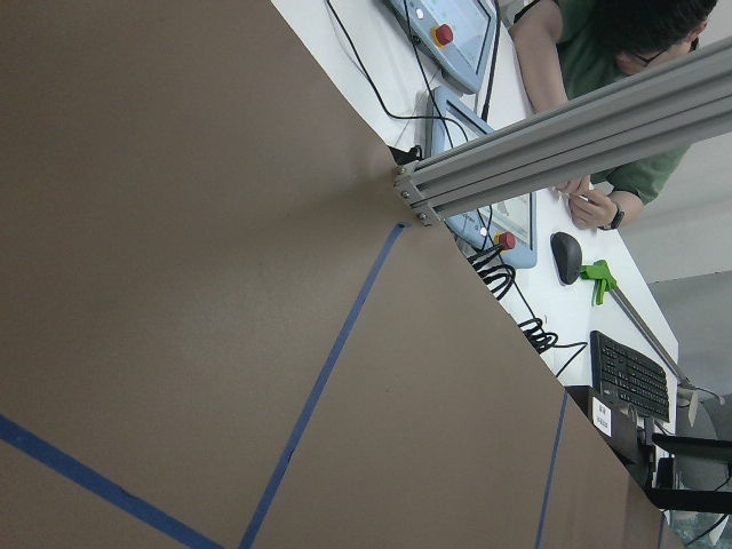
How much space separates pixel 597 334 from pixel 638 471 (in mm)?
290

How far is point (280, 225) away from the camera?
44.7cm

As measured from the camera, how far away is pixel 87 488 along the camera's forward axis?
0.308 metres

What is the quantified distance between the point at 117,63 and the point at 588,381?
3.339ft

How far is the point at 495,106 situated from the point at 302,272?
2.273ft

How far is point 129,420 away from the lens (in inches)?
13.10

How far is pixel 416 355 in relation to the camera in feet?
1.791

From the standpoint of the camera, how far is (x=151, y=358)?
0.350 meters

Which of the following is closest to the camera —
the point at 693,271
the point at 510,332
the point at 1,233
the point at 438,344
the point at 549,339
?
the point at 1,233

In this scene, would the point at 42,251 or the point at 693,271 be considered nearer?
the point at 42,251

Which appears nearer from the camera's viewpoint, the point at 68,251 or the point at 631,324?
the point at 68,251

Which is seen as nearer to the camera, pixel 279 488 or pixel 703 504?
pixel 279 488

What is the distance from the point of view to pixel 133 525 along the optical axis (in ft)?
1.059

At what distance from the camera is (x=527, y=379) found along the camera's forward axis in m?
0.700

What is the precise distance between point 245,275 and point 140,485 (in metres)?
0.162

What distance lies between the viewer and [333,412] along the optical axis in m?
0.452

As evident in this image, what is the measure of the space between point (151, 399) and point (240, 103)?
0.245 metres

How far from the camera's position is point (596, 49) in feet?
3.930

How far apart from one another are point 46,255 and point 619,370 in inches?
45.42

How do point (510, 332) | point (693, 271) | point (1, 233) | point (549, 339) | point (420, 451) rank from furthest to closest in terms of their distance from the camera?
point (693, 271) > point (549, 339) > point (510, 332) > point (420, 451) > point (1, 233)

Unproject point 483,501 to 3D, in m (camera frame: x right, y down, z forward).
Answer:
(0.128, 0.246, 0.583)

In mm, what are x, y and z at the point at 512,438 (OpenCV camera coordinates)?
(179, 197, 650)

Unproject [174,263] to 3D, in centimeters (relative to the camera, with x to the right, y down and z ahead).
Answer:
(-13.5, -1.0, 37.3)
